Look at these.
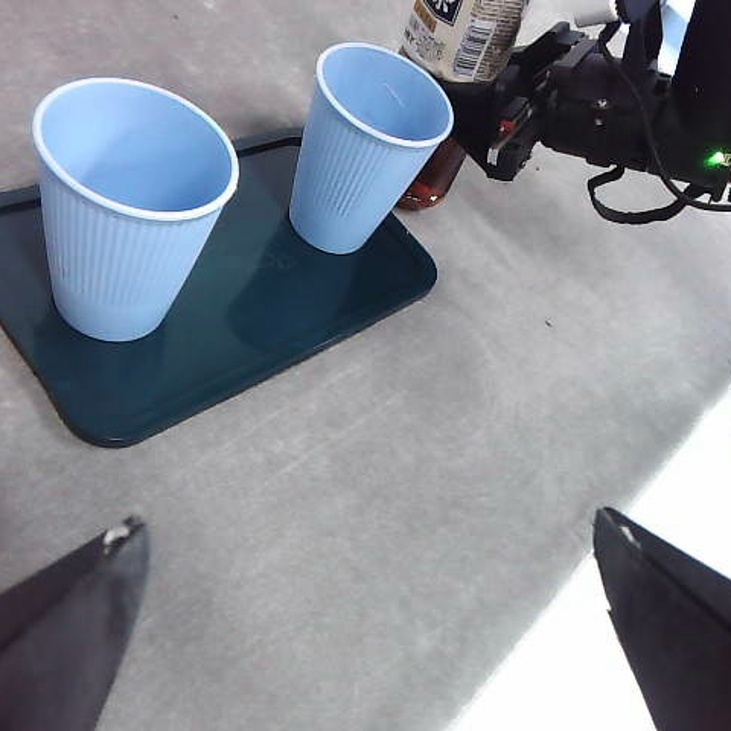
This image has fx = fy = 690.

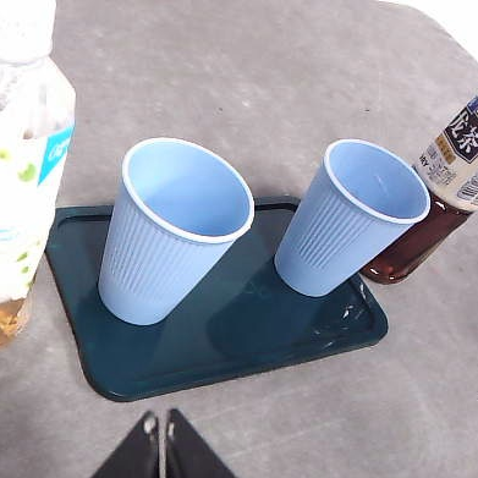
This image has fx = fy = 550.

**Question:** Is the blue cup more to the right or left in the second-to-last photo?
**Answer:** left

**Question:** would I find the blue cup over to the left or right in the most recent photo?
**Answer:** right

